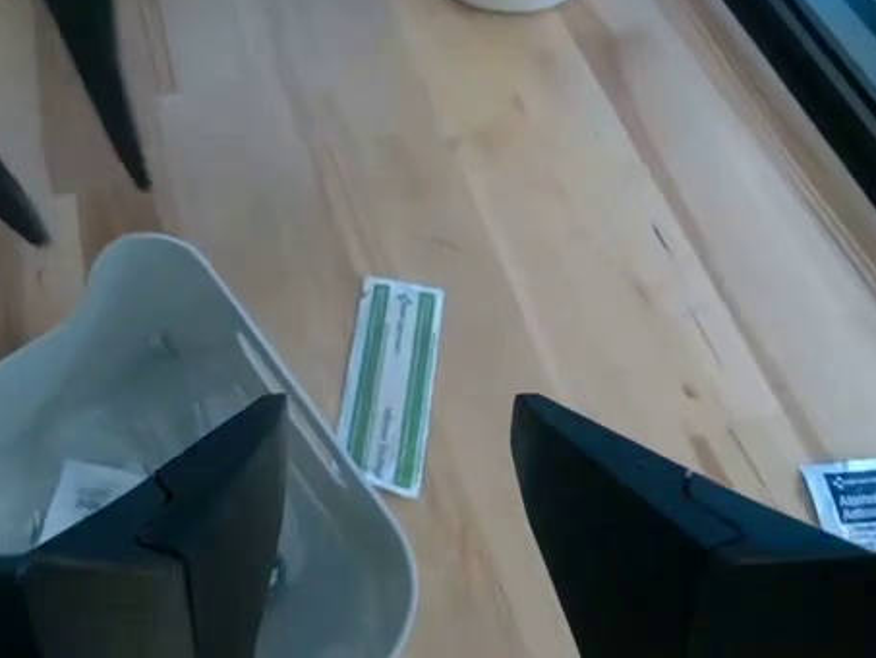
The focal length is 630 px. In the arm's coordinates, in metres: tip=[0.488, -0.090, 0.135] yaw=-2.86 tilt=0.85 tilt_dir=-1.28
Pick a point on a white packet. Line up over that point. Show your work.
White packet: pixel (875, 500)
Where the gripper would land: (386, 535)
Gap right in the picture ≈ 0.188 m
Gap up in the picture ≈ 0.011 m
Picture right, in the arm's axes = (cos(yaw), sin(yaw)) = (cos(-2.86), sin(-2.86)) = (-0.961, -0.278)
Picture up, in the arm's axes = (-sin(yaw), cos(yaw)) = (0.278, -0.961)
Move = gap right × picture right + gap up × picture up = 0.188 × (-0.961, -0.278) + 0.011 × (0.278, -0.961) = (-0.178, -0.063) m
Target = tip + move = (0.488, -0.090) + (-0.178, -0.063) = (0.310, -0.153) m
Length of the move = √((-0.178)² + (-0.063)²) = 0.189 m
Lined up before moving (within 0.02 m)? 0.189 ≥ 0.02, so no
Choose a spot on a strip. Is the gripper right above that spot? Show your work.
Strip: pixel (393, 382)
Where the gripper would land: (386, 535)
Gap right in the picture ≈ 0.005 m
Gap up in the picture ≈ 0.059 m
Picture right, in the arm's axes = (cos(yaw), sin(yaw)) = (cos(-2.86), sin(-2.86)) = (-0.961, -0.278)
Picture up, in the arm's axes = (-sin(yaw), cos(yaw)) = (0.278, -0.961)
Move = gap right × picture right + gap up × picture up = 0.005 × (-0.961, -0.278) + 0.059 × (0.278, -0.961) = (0.012, -0.058) m
Target = tip + move = (0.488, -0.090) + (0.012, -0.058) = (0.500, -0.148) m
Length of the move = √(0.012² + (-0.058)²) = 0.059 m
Lined up (within 0.02 m)? 0.059 ≥ 0.02, so no
